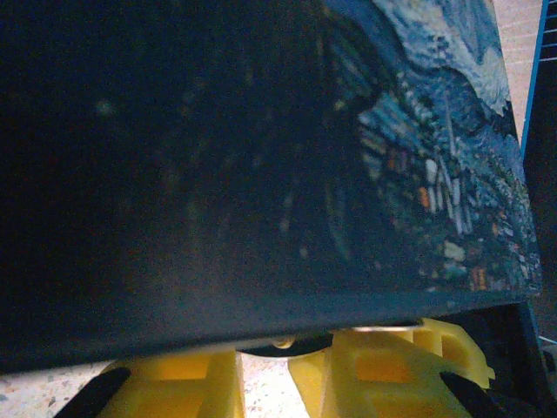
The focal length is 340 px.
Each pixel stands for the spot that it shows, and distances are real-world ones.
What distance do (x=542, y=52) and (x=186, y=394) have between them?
0.636 metres

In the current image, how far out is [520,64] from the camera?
1.339 ft

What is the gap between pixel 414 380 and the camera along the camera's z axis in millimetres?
59

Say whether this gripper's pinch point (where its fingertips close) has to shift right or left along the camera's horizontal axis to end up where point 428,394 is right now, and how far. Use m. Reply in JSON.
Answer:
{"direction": "right", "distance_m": 0.024}

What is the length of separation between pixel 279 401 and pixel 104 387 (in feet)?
0.570

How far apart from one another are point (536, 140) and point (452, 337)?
52.8 cm

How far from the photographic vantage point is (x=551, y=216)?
1.677ft

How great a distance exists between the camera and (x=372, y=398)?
0.057 m

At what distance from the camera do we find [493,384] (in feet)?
0.397

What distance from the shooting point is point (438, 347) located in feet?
0.401

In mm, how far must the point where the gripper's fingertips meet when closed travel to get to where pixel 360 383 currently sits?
37

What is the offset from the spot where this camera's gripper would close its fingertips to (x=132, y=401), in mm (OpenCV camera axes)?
(-25, -3, -39)

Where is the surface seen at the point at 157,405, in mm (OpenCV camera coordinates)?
(-19, 31, 53)

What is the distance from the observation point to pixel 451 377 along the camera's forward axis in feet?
0.199

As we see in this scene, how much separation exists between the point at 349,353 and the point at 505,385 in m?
0.095

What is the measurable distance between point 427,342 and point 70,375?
0.131 meters

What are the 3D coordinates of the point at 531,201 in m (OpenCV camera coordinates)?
(0.398, -0.011, 0.527)

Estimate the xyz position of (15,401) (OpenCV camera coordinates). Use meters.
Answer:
(-0.088, 0.064, 0.112)

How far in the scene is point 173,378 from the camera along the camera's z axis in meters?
0.060

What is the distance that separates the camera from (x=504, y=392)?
122 mm

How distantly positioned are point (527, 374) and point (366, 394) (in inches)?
4.32
